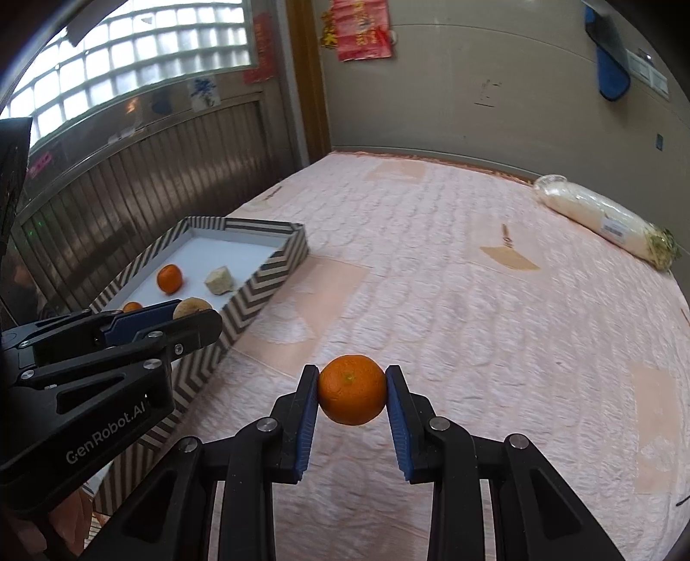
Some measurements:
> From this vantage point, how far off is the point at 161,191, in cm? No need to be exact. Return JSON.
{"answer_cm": 38}
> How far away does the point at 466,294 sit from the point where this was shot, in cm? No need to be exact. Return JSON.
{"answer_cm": 22}
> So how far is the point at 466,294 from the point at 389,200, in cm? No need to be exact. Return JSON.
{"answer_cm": 21}
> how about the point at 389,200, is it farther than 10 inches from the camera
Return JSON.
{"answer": true}
